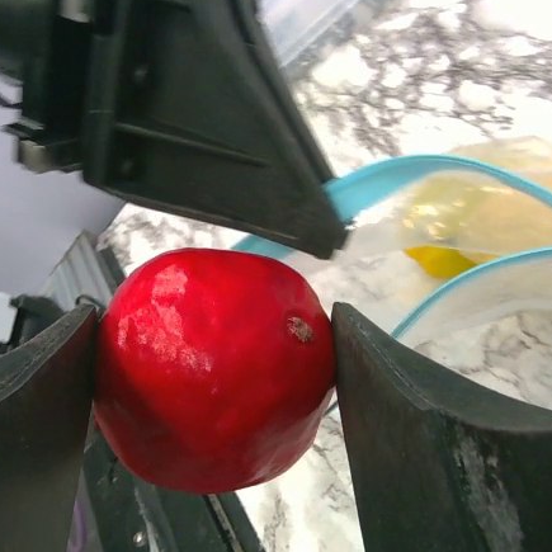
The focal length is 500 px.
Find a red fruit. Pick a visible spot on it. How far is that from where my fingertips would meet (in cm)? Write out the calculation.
Where the fingertips would meet: pixel (218, 316), depth ≈ 14.9 cm
Red fruit: pixel (215, 377), depth ≈ 11.7 cm
Forward = object depth - fingertip depth = 11.7 - 14.9 = -3.2 cm
Right of the fingertips ≈ 0.0 cm
Down from the fingertips ≈ 1.0 cm
Distance = √(forward² + right² + down²) = √((-3.2)² + 0.0² + 1.0²) = 3.4 cm
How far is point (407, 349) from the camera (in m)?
0.103
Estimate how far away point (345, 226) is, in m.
0.157
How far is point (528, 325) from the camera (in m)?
0.303
